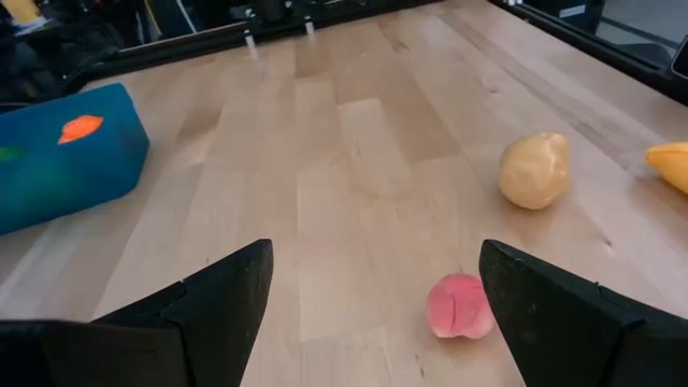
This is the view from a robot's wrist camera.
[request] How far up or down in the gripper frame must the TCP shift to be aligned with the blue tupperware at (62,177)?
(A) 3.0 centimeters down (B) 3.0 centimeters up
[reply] (A)
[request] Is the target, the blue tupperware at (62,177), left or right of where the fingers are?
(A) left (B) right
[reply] (A)
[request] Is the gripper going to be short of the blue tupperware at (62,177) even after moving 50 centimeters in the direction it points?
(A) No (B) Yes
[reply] (A)
